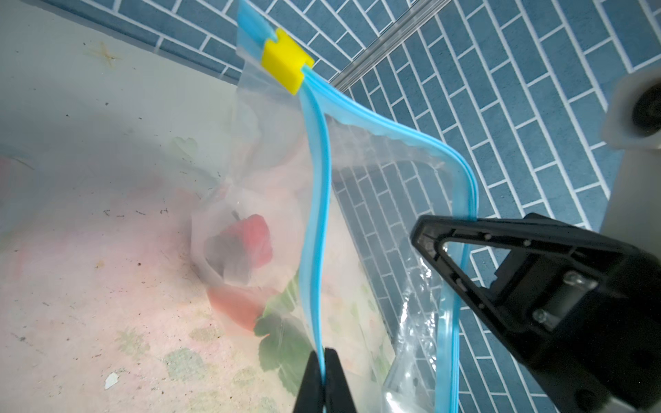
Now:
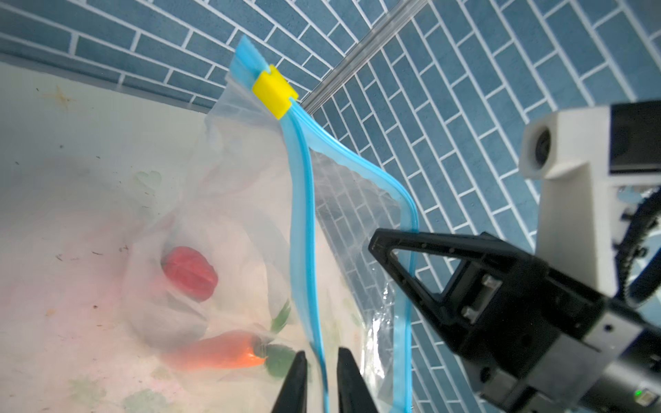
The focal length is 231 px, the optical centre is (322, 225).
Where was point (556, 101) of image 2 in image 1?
[603, 91]
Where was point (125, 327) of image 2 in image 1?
[166, 287]
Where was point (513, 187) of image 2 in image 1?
[548, 181]
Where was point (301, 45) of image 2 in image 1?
[338, 20]
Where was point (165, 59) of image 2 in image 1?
[204, 24]
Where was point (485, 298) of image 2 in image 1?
moved
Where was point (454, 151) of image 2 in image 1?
[488, 140]
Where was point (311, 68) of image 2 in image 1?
[344, 46]
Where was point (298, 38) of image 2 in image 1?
[337, 12]
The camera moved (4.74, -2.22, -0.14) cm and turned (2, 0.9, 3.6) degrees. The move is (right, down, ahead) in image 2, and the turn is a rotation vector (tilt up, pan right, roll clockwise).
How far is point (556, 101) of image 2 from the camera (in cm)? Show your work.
Match in image 1: (603, 91)
Lens distortion: small, but non-square pixels can throw off triangulation
Depth by eye: about 43.8 cm
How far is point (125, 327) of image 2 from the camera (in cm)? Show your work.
Match in image 1: (166, 287)
Lens distortion: small, but non-square pixels can throw off triangulation
Depth by eye: about 27.6 cm
